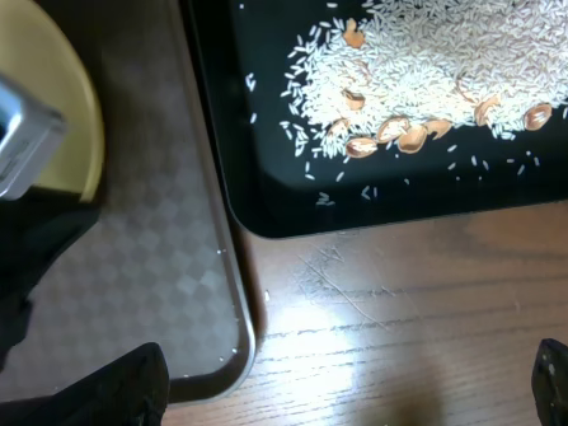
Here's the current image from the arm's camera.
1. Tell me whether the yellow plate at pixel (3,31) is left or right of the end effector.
left
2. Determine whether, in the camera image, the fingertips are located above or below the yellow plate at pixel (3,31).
below
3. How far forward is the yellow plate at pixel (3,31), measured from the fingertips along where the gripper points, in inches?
roughly 8.1 inches
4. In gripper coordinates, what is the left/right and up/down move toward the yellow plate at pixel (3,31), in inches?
left 8.3 inches, up 3.0 inches
